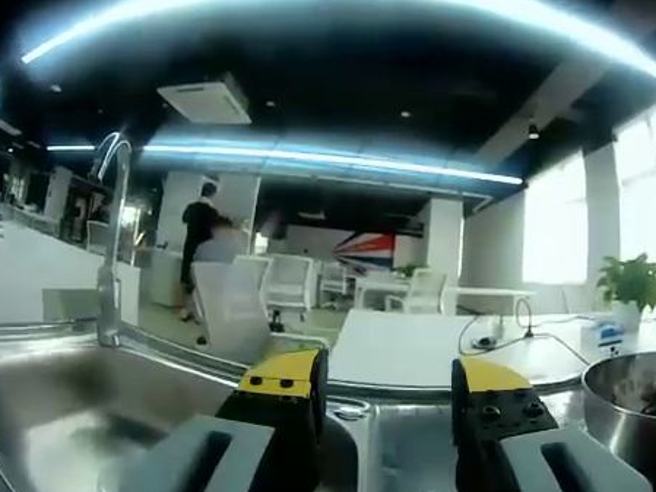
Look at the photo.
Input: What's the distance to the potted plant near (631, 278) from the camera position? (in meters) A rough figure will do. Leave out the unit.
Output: 0.8
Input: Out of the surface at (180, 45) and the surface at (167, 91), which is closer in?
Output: surface at (180, 45)
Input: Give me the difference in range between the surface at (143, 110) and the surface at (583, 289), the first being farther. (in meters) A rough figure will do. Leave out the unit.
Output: 0.6
